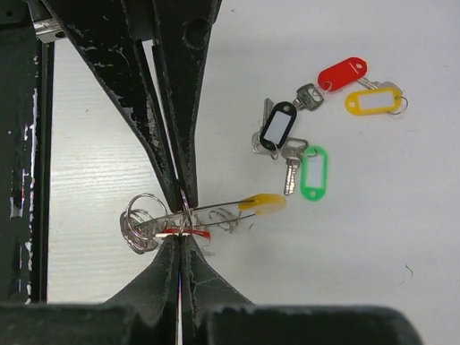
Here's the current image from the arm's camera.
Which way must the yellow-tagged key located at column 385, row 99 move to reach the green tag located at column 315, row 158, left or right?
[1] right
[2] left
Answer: 2
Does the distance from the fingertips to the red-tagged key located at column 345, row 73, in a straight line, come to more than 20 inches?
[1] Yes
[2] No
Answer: 2
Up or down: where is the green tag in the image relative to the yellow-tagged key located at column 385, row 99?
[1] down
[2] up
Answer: 1
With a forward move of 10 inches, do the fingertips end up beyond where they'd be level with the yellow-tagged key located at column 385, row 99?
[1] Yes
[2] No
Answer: 1
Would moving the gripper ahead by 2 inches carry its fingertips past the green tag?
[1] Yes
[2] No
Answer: 2
